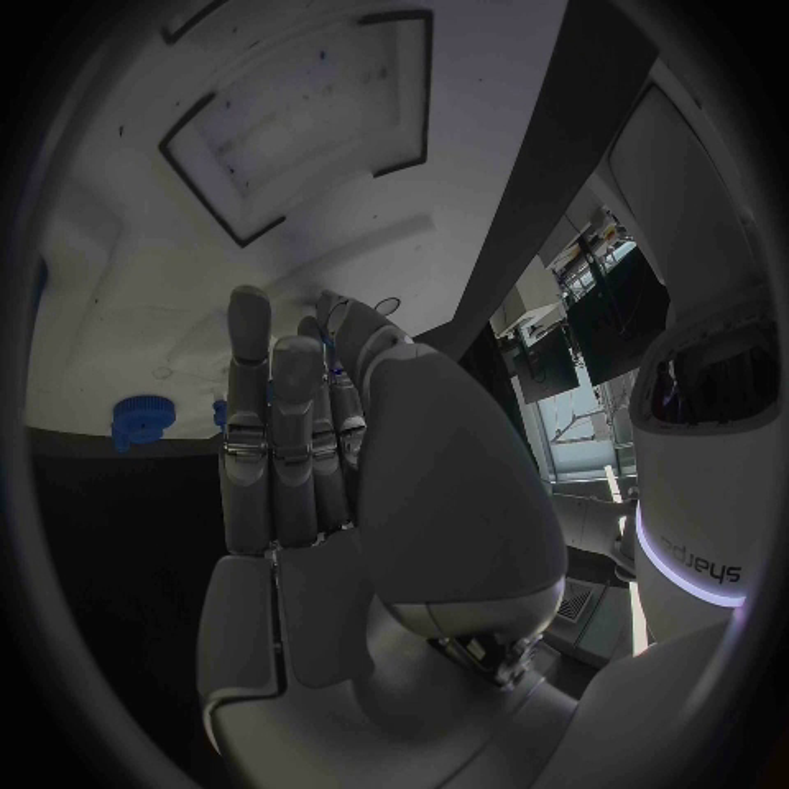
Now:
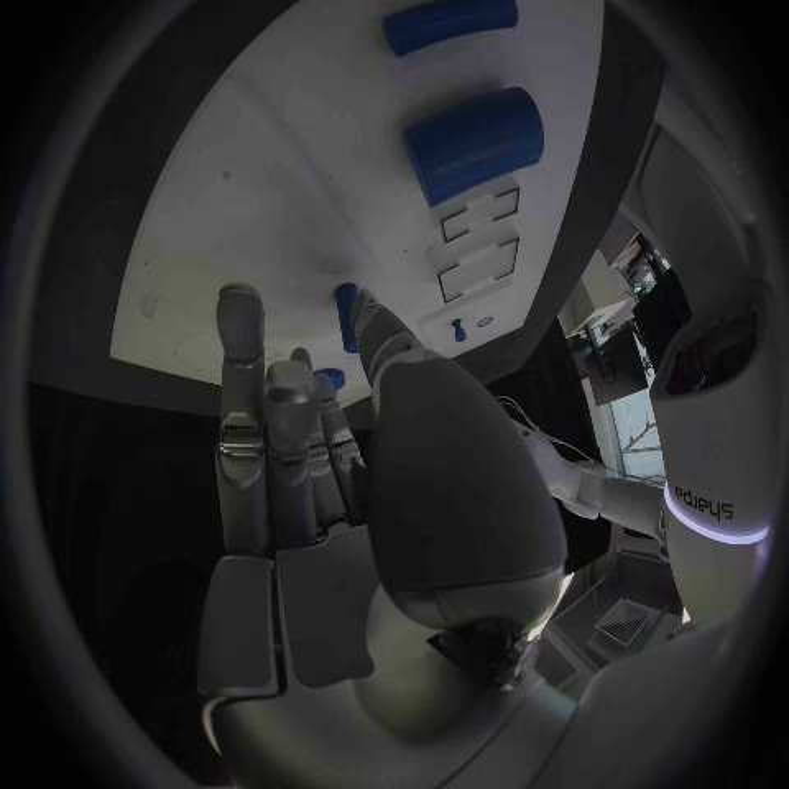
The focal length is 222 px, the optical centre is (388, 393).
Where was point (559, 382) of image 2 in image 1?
[489, 382]
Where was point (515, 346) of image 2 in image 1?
[441, 347]
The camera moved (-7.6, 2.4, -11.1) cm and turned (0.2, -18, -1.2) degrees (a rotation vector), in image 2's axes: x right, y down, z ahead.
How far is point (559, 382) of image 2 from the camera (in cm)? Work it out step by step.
In image 1: (489, 382)
Lens distortion: too large to triangulate
Depth: about 120.4 cm
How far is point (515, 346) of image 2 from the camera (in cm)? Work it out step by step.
In image 1: (441, 347)
Lens distortion: too large to triangulate
Depth: about 43.6 cm
